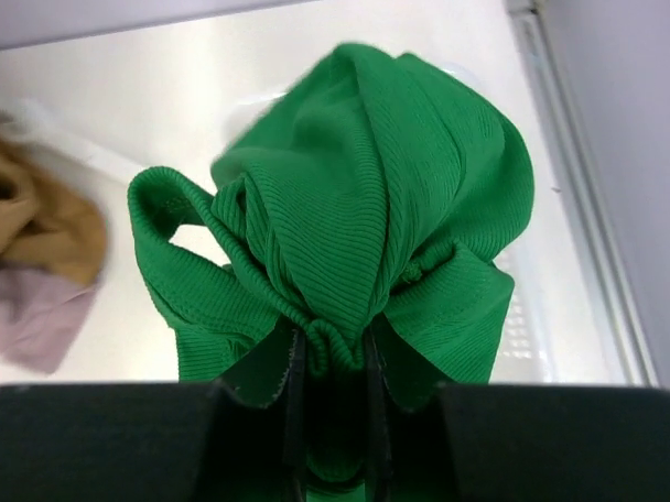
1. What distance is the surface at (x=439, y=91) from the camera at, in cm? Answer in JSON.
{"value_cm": 14.8}
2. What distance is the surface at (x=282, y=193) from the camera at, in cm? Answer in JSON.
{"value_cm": 12.0}
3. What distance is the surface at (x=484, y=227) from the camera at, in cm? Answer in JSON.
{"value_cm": 14.8}
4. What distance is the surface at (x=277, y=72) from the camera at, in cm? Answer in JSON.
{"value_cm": 54.2}
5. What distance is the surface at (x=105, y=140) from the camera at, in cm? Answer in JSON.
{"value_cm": 52.1}
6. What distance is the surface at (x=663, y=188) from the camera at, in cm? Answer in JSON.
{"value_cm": 45.5}
